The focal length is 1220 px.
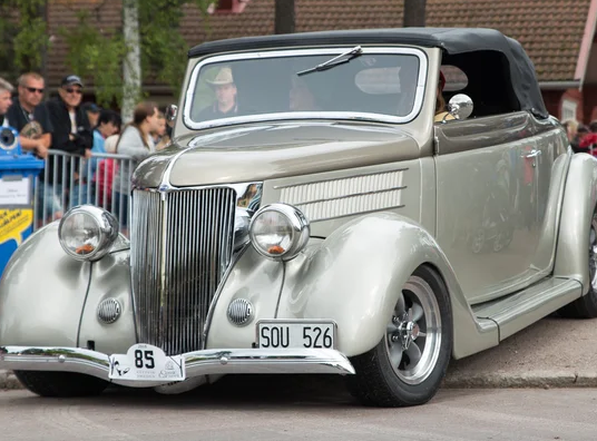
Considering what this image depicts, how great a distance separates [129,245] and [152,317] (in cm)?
71

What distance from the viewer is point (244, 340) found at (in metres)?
5.79

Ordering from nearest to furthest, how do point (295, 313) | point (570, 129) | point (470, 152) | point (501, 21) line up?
point (295, 313), point (470, 152), point (570, 129), point (501, 21)

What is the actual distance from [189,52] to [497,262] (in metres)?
2.42

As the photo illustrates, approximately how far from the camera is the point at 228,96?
760 cm

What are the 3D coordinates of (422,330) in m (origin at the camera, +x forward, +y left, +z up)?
(6.30, -0.64, -0.57)

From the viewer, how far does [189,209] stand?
604cm

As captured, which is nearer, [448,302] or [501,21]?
[448,302]

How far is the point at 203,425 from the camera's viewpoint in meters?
5.66

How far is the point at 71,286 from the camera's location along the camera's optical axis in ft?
20.8

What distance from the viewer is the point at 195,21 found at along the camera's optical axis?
3461 cm

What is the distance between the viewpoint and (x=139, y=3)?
24.2 m

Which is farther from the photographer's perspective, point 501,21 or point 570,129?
point 501,21

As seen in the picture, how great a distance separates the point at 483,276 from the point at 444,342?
119 cm

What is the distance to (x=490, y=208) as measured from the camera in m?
7.42

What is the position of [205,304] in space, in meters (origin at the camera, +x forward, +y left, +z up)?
(5.95, 0.45, -0.41)

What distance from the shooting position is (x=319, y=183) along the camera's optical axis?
6.32 metres

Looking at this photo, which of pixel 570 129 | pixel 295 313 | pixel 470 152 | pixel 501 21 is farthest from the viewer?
pixel 501 21

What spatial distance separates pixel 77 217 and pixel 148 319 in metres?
0.75

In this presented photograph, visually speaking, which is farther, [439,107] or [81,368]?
[439,107]

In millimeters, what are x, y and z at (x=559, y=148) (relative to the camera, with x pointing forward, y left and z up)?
(8790, -1880, 517)

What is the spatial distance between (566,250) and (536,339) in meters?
0.69

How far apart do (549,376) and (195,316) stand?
2.11 meters
